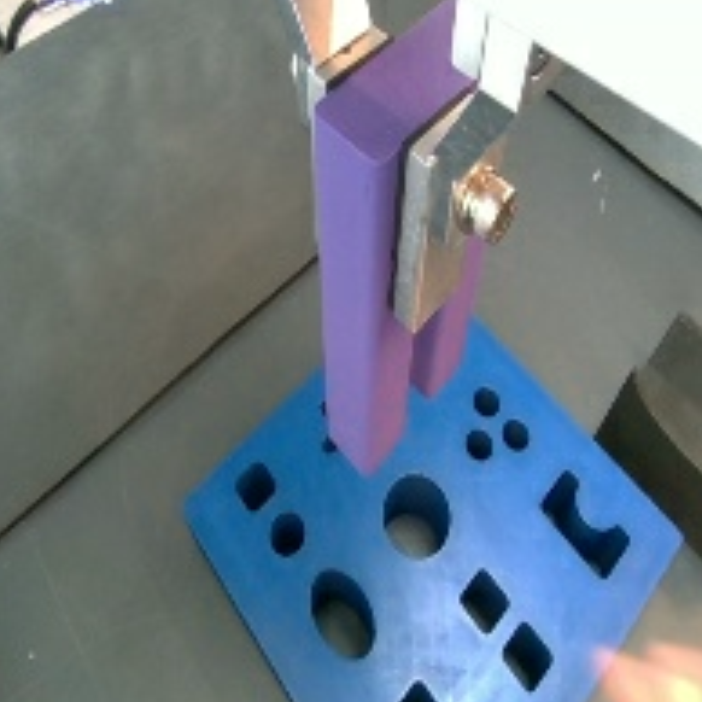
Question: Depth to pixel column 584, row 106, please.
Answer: about 593 mm

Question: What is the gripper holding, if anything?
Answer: The gripper is holding a purple block with two long legs.

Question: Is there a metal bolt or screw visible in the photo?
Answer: Yes, a shiny metal bolt is visible.

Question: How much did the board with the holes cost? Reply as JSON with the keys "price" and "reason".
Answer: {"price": null, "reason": "The photo doesn't show what the board cost."}

